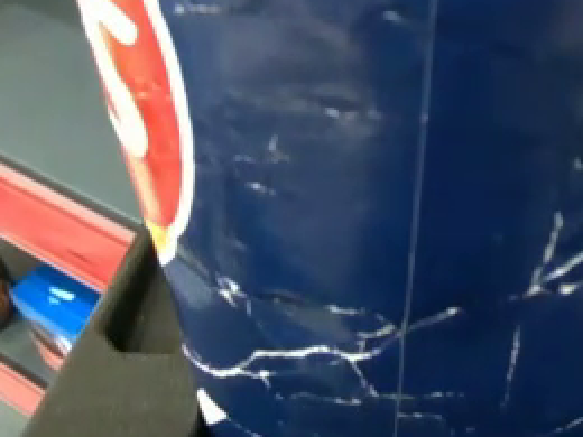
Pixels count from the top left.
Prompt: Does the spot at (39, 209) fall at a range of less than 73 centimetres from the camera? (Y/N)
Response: Y

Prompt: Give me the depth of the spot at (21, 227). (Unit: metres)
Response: Somewhere near 0.444 metres.

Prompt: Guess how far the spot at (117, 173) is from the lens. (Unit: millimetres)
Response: It's roughly 430 millimetres from the lens.

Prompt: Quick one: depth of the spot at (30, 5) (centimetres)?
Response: The depth is 55.1 centimetres.

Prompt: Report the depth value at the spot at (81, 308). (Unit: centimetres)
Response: Close to 70.0 centimetres.

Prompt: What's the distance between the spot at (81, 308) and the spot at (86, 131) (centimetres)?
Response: Around 28.9 centimetres, point to point.

